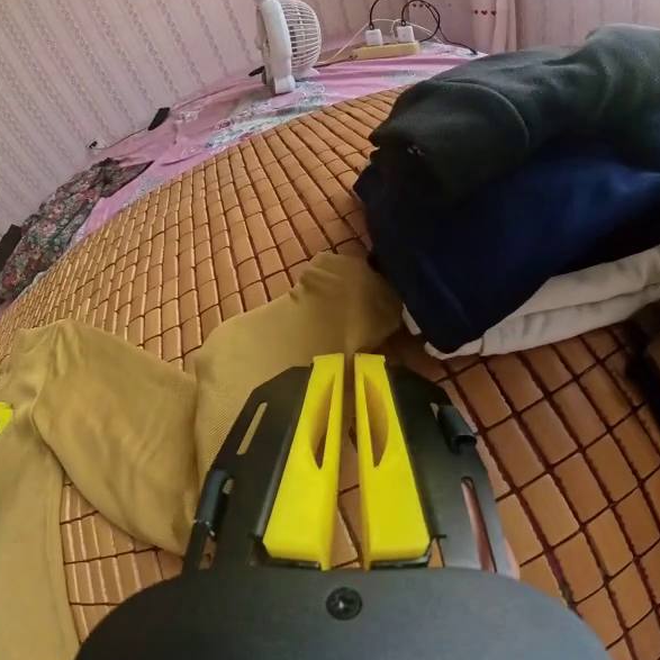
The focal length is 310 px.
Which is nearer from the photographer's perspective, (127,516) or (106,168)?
(127,516)

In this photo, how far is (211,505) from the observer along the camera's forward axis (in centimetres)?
6.3

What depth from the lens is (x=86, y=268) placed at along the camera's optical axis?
396 millimetres

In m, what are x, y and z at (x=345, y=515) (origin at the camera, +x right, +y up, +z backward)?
(0.007, -0.090, -0.137)

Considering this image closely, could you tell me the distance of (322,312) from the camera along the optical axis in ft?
0.654

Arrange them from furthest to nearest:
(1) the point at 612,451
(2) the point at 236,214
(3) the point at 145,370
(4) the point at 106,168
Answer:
(4) the point at 106,168 → (2) the point at 236,214 → (3) the point at 145,370 → (1) the point at 612,451

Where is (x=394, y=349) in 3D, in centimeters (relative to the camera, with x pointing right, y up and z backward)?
(3.8, -1.1, -18.4)

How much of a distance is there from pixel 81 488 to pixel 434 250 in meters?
0.285

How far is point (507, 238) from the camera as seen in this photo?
0.117m

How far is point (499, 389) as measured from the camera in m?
0.155

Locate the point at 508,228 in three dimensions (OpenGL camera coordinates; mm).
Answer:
(74, 44, -116)

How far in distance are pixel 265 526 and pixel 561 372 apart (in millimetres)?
173

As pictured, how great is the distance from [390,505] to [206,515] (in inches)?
1.66

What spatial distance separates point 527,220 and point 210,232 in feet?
1.020

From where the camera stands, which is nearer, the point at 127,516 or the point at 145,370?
the point at 127,516

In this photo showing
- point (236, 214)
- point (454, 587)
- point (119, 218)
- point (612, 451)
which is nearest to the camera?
point (454, 587)

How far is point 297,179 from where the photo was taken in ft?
1.113

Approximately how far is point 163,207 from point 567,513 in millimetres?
542

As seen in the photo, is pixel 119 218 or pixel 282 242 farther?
pixel 119 218

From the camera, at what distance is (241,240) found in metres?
0.299

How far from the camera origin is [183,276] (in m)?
0.294

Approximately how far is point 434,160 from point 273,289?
0.158 m

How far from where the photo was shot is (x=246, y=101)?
653mm
